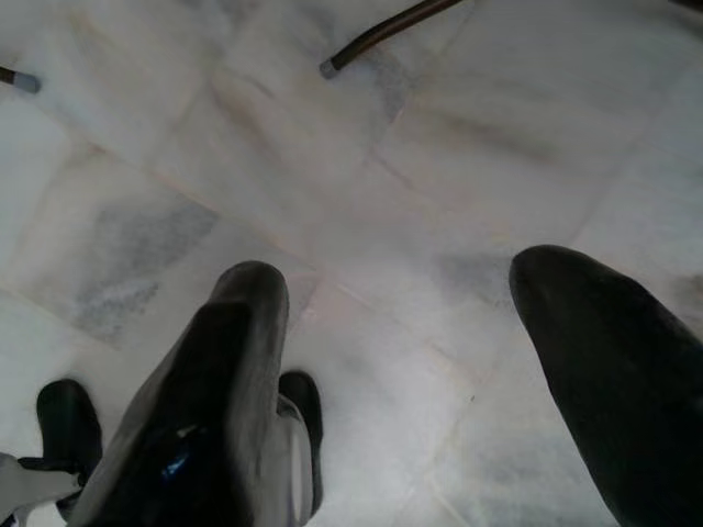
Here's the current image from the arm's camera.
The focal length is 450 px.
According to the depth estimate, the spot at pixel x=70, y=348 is sixty-three centimetres from the camera.
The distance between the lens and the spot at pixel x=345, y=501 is sixty-one centimetres.
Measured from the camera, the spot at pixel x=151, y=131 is sixty-seven centimetres away.
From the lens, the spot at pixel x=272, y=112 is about sixty-seven centimetres away.
